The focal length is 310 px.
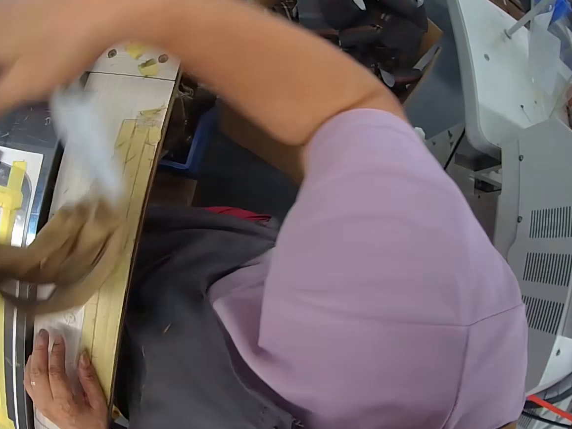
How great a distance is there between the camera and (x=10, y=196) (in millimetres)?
232

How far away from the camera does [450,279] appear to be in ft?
0.387

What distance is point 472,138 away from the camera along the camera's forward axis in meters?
0.519

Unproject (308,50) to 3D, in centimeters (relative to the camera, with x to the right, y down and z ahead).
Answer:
(1.9, -10.5, 17.8)

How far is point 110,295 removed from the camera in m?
0.274

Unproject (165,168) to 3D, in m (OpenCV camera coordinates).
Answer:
(-0.405, -0.155, 0.960)

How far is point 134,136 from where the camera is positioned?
28.5 cm

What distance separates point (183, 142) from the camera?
3.001 feet

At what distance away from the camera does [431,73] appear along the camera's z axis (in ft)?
4.061

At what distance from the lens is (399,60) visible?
59.1 centimetres

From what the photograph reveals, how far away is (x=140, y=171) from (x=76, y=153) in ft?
0.274

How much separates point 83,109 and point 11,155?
0.104 m

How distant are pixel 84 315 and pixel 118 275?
0.219 feet

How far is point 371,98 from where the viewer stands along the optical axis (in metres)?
0.226

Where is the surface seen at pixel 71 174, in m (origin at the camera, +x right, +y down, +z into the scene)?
(-0.230, -0.041, 0.268)
